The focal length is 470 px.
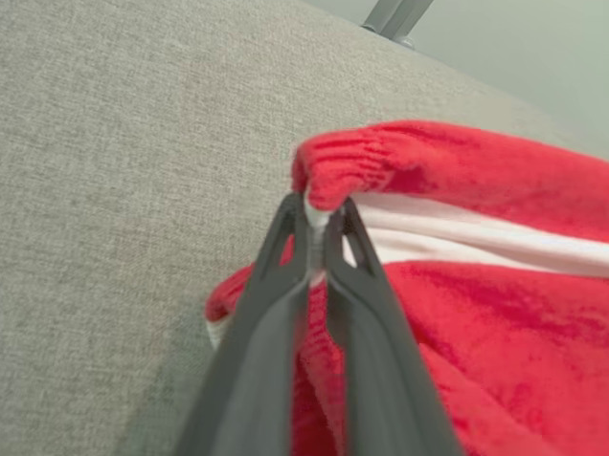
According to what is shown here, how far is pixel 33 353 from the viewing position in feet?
0.393

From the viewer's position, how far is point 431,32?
25.88 inches

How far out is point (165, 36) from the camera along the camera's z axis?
0.680 feet

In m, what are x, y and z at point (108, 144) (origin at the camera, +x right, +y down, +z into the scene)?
(-0.069, -0.030, 0.162)

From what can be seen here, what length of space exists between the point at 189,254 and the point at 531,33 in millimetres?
698

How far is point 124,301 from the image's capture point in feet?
0.448

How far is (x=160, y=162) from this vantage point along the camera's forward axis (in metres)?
0.168

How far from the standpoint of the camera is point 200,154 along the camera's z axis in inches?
7.02

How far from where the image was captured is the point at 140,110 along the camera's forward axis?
0.578ft

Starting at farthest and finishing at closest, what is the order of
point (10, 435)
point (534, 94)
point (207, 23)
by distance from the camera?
1. point (534, 94)
2. point (207, 23)
3. point (10, 435)

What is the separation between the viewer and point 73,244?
138mm

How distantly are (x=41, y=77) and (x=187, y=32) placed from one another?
0.079 metres

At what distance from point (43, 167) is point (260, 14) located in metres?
0.172

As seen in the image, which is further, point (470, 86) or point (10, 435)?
point (470, 86)

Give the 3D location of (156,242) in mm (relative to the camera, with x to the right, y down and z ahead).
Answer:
(-48, 4, 150)

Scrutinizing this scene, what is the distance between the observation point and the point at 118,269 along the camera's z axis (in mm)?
140

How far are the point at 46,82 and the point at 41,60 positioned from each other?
12mm

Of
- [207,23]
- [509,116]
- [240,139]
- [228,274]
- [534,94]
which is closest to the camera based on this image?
[228,274]

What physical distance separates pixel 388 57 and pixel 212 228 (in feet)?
0.721

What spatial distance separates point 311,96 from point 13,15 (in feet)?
0.443

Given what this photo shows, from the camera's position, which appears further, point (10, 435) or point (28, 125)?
point (28, 125)

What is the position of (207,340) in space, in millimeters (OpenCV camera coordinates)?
(-29, 33, 142)

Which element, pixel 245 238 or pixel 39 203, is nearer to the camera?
pixel 39 203
